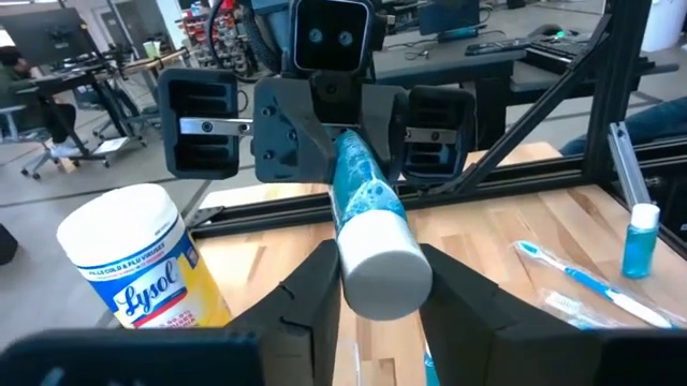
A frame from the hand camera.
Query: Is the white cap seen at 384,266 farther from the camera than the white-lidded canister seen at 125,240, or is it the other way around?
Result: The white-lidded canister
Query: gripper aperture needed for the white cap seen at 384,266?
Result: 2.1 centimeters
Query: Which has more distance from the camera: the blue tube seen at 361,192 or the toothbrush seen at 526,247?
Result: The toothbrush
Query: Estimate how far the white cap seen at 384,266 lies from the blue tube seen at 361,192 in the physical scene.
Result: 3.6 centimeters
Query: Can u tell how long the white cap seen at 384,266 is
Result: 3.0 centimeters
